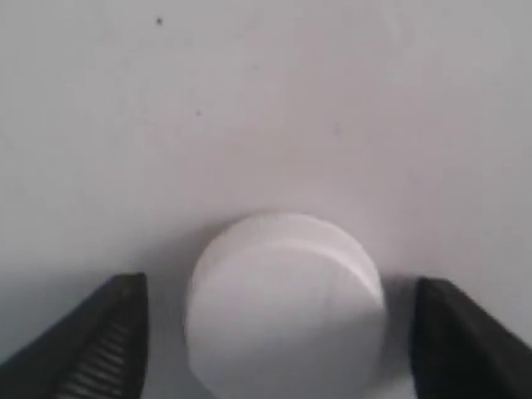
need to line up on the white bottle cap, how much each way Left by 0.0 in, up by 0.3 in
